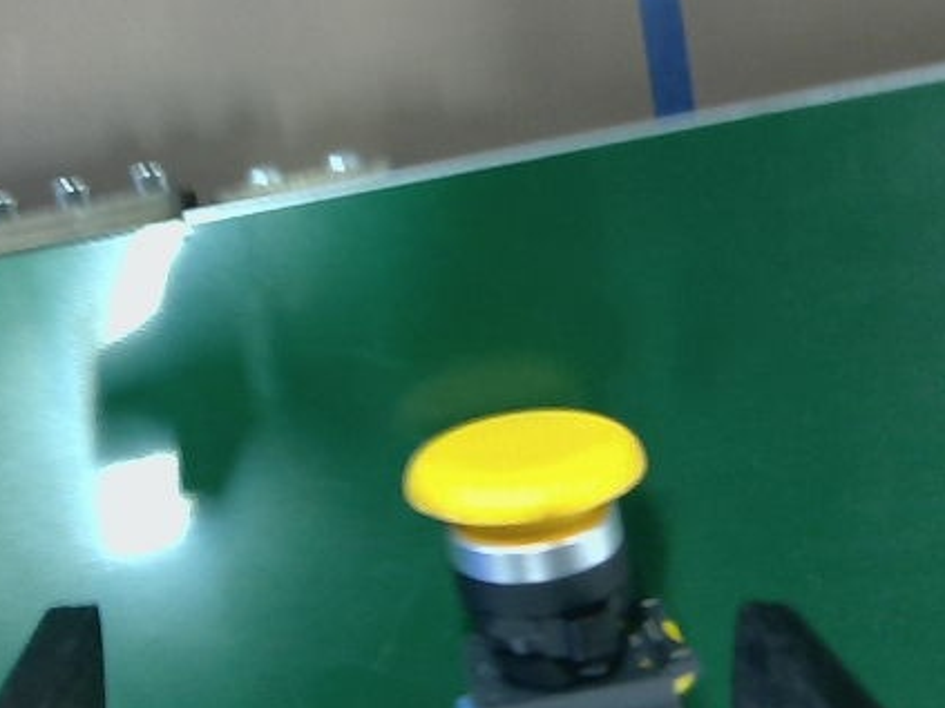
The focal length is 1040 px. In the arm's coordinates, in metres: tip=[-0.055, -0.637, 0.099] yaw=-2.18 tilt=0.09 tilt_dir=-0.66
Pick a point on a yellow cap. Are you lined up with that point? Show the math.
Yellow cap: at (523, 474)
Where the gripper would land: (414, 554)
Gap right in the picture ~ 0.019 m
Gap up in the picture ~ 0.018 m
Picture right, in the arm's axes = (cos(yaw), sin(yaw)) = (cos(-2.18), sin(-2.18)) = (-0.572, -0.820)
Picture up, in the arm's axes = (-sin(yaw), cos(yaw)) = (0.820, -0.572)
Move = gap right * picture right + gap up * picture up = 0.019 * (-0.572, -0.820) + 0.018 * (0.820, -0.572) = (0.004, -0.026) m
New position = tip + move = (-0.055, -0.637) + (0.004, -0.026) = (-0.051, -0.663) m
Distance to move = sqrt(0.004**2 + (-0.026)**2) = 0.026 m
Lined up (within 0.02 m)? 0.026 >= 0.02, so no
